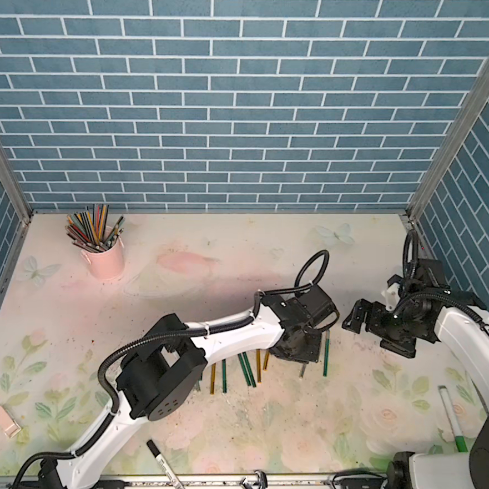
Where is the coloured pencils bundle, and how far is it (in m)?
(87, 227), 1.000 m
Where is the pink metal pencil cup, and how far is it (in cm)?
(108, 264), 102.4 cm
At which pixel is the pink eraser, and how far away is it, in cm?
(9, 426), 81.5 cm
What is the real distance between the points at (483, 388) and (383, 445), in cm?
40.0
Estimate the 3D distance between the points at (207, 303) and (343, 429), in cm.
40.9
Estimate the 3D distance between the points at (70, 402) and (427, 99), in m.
1.091
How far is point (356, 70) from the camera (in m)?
0.938
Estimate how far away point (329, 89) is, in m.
0.975
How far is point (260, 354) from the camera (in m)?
0.942
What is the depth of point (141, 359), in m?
0.579
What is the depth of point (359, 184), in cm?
120.0
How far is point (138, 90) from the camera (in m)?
0.972
